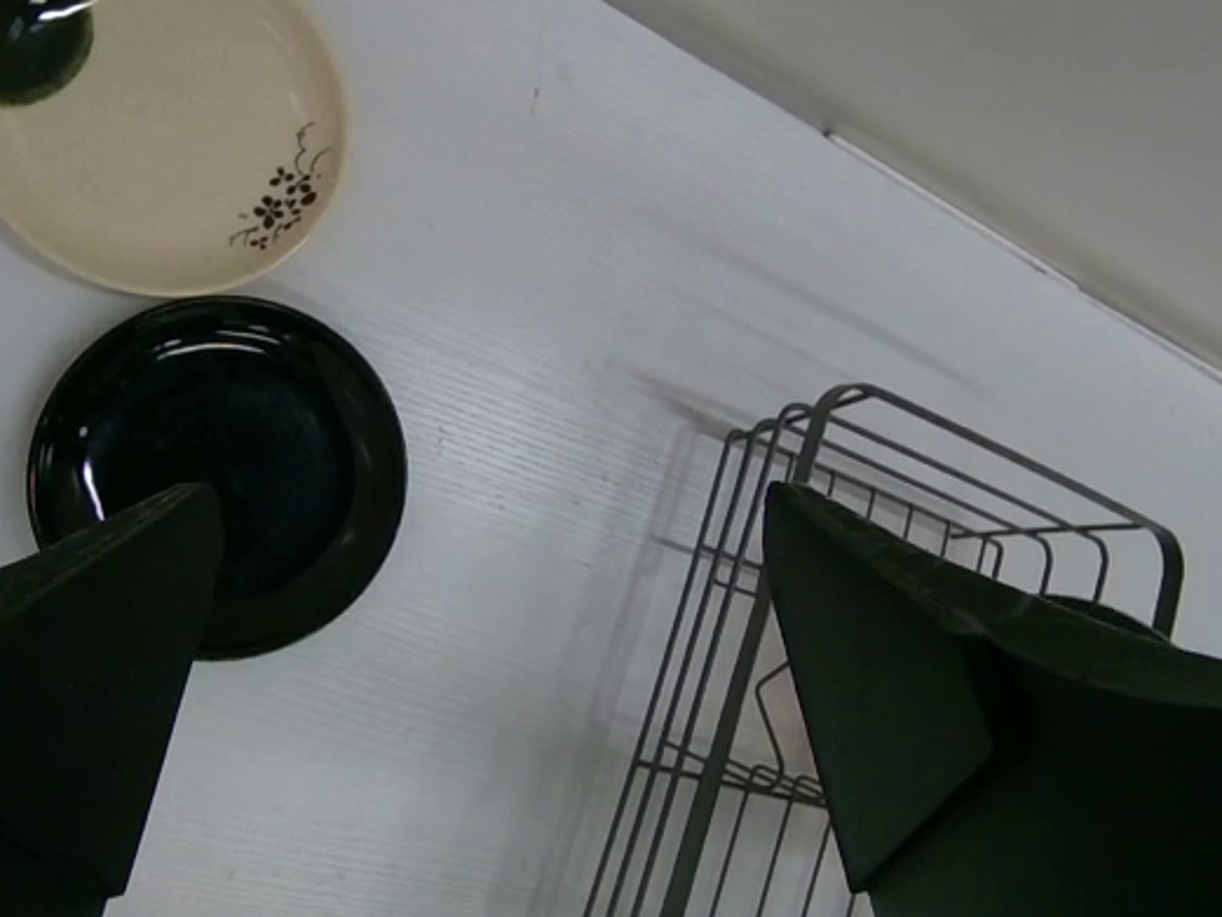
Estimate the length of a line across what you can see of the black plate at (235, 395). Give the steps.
Real size ~ 14.8 cm
Edge pixels: (75, 362), (375, 567)
Apparent size = sqrt((375 - 75)**2 + (567 - 362)**2) = 363 px
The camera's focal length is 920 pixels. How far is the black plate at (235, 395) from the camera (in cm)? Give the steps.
Depth = focal length * real size / apparent size = 920 * 14.8 / 363 = 37.5 cm
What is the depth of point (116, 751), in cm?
11.4
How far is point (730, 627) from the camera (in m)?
0.490
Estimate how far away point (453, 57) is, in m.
0.436
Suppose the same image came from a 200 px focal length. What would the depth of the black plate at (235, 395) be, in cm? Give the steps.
Depth = focal length * real size / apparent size = 200 * 14.8 / 363 = 8.2 cm
